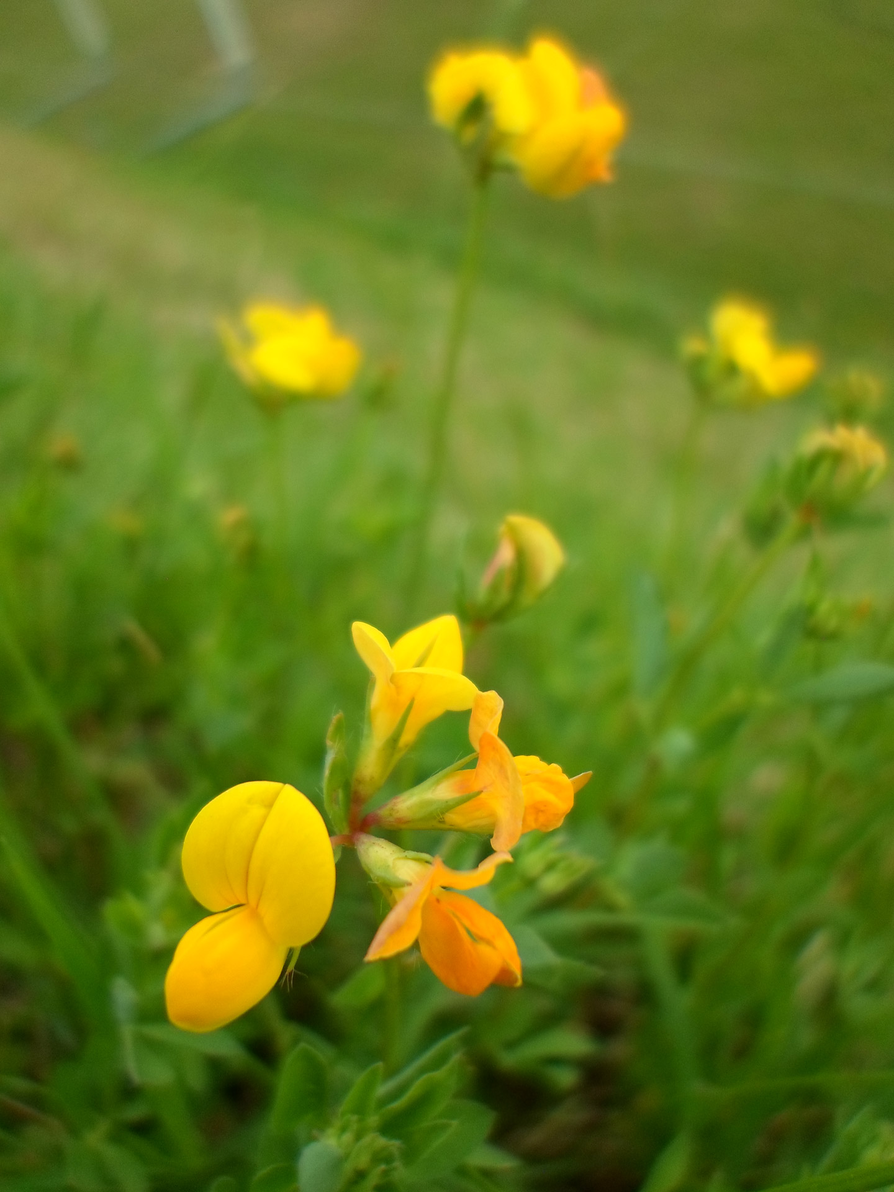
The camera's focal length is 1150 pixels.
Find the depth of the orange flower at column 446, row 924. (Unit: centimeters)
6.9 centimeters

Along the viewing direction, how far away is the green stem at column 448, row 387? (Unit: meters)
0.134 meters

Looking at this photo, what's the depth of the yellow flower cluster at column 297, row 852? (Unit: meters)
0.067 meters

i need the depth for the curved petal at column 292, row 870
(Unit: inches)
2.7 inches

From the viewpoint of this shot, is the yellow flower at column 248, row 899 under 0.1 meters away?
yes

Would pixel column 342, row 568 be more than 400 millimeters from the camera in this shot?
no

